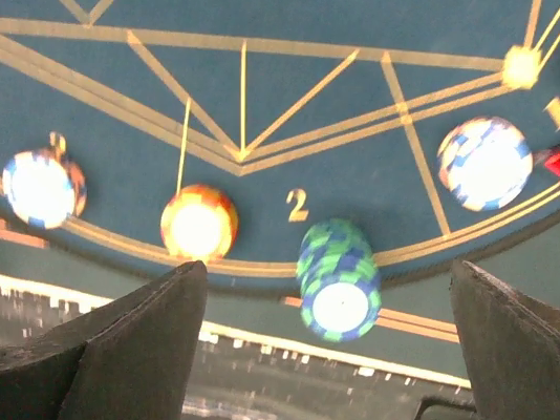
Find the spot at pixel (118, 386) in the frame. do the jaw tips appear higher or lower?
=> Higher.
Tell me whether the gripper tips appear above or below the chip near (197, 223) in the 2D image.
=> Below.
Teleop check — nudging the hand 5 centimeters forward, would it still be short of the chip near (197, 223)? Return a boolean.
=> True
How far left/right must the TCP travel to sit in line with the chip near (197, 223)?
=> Left 7.2 centimeters.
